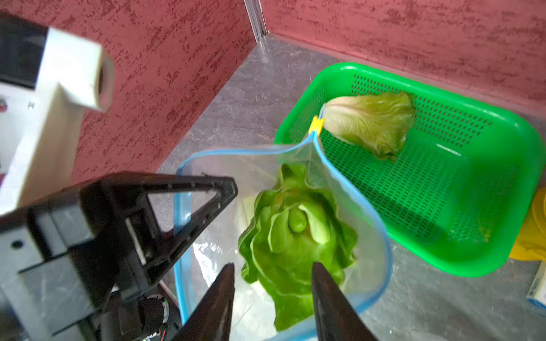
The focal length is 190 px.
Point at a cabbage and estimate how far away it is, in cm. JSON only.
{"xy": [370, 121], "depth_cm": 36.2}
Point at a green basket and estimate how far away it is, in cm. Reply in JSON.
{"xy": [450, 198], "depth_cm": 36.4}
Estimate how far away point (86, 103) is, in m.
0.10
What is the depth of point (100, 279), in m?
0.09
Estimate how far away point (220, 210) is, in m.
0.14
